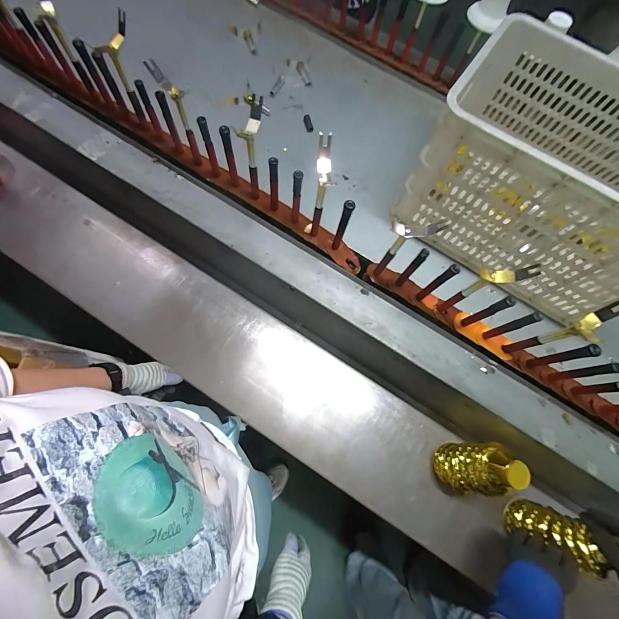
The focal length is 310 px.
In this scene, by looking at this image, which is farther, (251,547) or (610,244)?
(610,244)

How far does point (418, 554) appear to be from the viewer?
46.30 inches

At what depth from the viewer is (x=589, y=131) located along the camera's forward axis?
2.233ft

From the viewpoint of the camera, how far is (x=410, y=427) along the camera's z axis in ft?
2.514

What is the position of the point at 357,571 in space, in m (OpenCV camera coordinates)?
(0.176, 0.966, 1.141)

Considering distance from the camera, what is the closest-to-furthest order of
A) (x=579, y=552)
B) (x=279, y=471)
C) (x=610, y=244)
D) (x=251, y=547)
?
(x=251, y=547), (x=610, y=244), (x=579, y=552), (x=279, y=471)

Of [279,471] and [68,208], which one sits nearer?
[68,208]

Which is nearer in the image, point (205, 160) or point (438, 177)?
point (438, 177)

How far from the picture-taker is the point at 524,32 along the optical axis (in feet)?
2.021

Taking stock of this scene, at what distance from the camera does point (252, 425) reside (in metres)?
0.729

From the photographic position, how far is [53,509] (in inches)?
7.58

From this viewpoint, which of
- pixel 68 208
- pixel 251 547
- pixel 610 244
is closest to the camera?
pixel 251 547

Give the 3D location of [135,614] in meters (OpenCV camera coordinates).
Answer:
(-0.096, 0.169, 0.171)

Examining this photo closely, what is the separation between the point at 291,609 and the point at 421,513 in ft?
1.187

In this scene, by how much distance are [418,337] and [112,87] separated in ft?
2.896

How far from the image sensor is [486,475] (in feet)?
2.048

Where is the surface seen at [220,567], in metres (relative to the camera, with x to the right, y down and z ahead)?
(-0.067, 0.196, 0.235)

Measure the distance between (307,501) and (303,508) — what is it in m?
0.033

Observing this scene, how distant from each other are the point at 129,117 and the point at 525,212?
2.956 ft

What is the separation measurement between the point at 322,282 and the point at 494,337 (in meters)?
0.375

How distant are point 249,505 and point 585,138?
0.992 meters

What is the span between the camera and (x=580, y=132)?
0.691 meters

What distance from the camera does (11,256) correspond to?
2.676 ft
